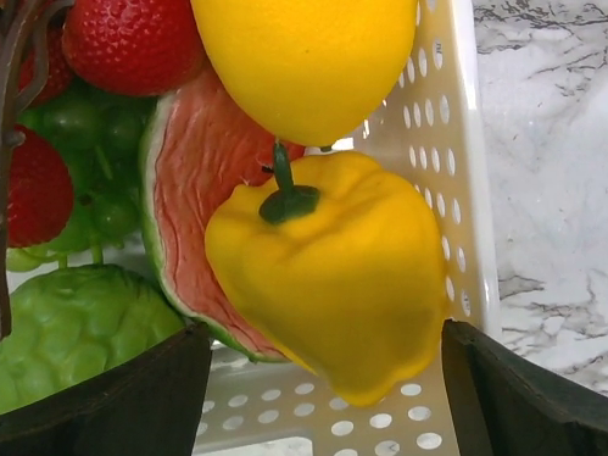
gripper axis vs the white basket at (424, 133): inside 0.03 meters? no
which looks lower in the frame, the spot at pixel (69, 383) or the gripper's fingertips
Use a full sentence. The spot at pixel (69, 383) is lower in the frame.
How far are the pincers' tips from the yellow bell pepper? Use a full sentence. The distance separating the yellow bell pepper from the fingertips is 0.024 meters.
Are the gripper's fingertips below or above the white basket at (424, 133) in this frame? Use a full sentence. The gripper's fingertips appear below the white basket at (424, 133) in the frame.
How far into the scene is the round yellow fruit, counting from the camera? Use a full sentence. Along the camera's viewing axis, the round yellow fruit is 0.125 meters out.
